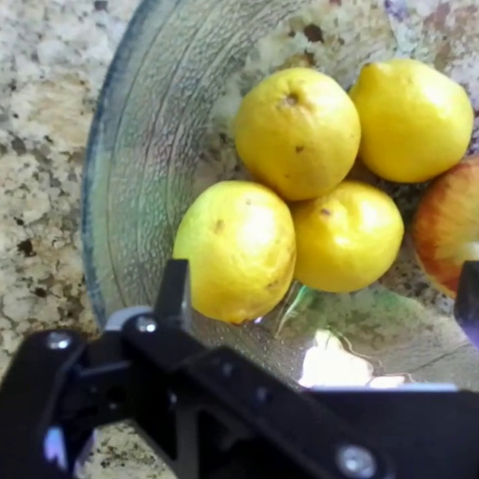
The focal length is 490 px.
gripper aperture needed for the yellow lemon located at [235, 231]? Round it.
5 centimetres or so.

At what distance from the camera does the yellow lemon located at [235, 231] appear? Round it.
It's 20 centimetres away.

